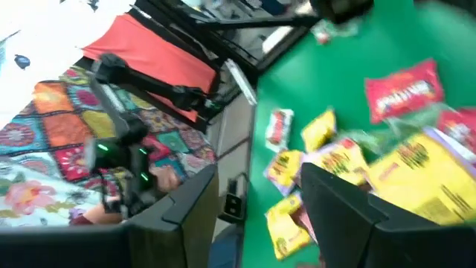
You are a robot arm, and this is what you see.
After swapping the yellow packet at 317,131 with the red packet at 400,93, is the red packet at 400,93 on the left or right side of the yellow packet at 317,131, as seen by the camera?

left

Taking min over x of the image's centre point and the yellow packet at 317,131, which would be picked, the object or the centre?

the centre

